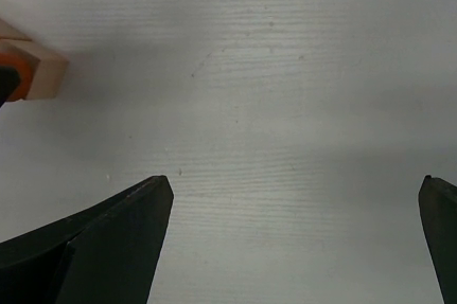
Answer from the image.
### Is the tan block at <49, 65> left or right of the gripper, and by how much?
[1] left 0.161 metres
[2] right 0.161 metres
1

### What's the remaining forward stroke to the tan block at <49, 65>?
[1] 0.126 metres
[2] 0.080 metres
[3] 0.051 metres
1

